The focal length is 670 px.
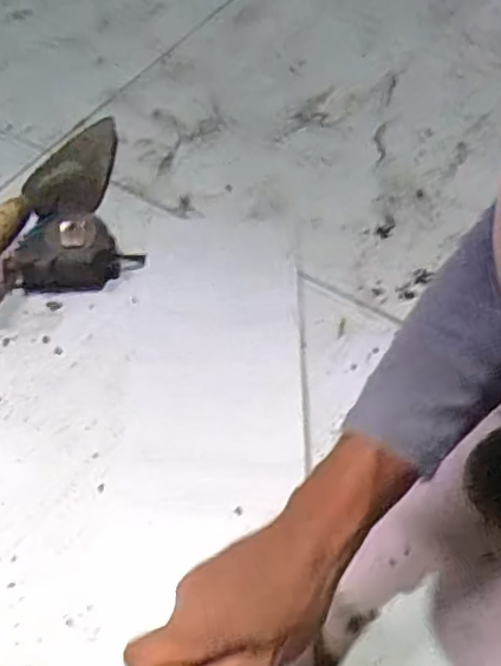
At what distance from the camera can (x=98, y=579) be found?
0.53 meters

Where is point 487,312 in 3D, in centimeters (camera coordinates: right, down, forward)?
(15.0, -1.3, 42.2)

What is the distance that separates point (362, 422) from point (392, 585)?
0.624 ft

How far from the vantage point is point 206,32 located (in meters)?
1.02

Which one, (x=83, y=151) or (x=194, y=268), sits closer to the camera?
(x=194, y=268)

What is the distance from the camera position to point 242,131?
0.87 metres

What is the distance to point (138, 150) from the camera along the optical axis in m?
0.83

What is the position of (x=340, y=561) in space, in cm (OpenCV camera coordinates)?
(5.4, 13.7, 39.7)

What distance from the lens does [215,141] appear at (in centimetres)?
85.9

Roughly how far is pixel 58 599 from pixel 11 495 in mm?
101

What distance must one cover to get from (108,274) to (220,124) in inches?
11.47

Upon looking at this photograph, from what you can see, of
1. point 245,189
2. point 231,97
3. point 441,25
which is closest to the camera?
point 245,189

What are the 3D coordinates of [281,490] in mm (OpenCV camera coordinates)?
(27, 136, 572)

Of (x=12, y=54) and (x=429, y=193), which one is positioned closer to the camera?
(x=429, y=193)

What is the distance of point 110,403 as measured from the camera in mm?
627

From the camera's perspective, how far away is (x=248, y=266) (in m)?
0.73

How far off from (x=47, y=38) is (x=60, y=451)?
662 mm

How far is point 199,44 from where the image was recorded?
3.240 ft

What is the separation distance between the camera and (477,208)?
31.13 inches

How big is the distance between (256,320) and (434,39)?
2.233 feet

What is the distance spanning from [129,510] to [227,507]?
83mm

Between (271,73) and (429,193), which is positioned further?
(271,73)

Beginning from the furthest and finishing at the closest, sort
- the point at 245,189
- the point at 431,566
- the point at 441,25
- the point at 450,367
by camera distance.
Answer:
the point at 441,25
the point at 245,189
the point at 431,566
the point at 450,367
